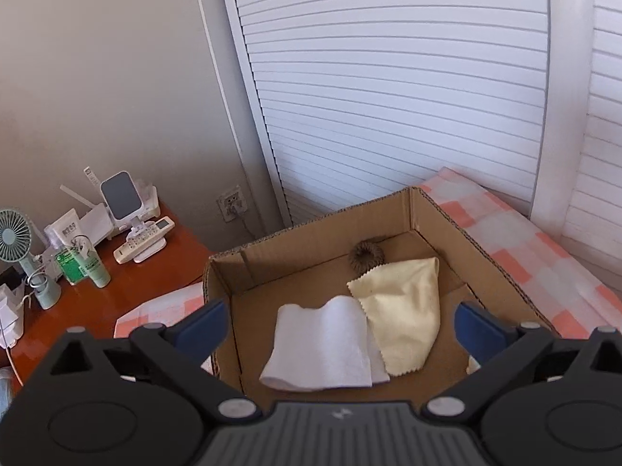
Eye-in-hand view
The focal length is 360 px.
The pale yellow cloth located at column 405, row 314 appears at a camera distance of 31.9 centimeters.
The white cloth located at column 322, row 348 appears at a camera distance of 30.1 centimeters.
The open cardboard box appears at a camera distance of 33.8 centimeters.
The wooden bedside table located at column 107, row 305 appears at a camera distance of 49.9 centimeters.
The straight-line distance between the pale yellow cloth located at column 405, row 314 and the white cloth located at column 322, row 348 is 8.3 centimeters.
